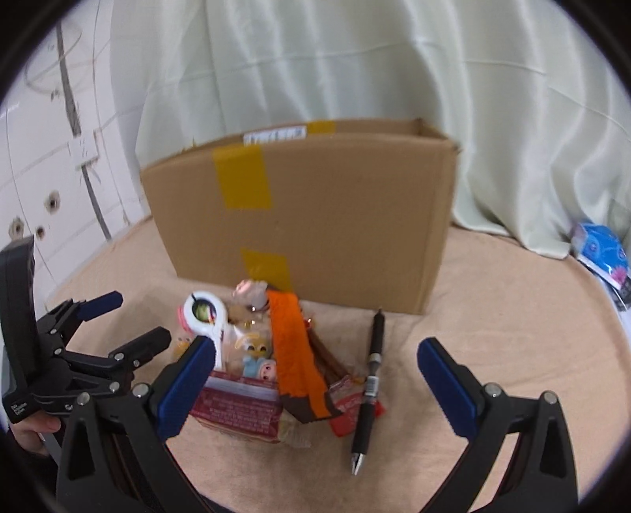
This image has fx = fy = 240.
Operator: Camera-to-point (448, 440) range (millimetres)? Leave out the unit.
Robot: 123
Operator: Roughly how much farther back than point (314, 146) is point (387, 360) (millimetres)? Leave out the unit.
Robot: 37
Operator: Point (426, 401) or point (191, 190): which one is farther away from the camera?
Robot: point (191, 190)
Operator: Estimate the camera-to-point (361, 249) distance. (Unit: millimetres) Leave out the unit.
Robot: 196
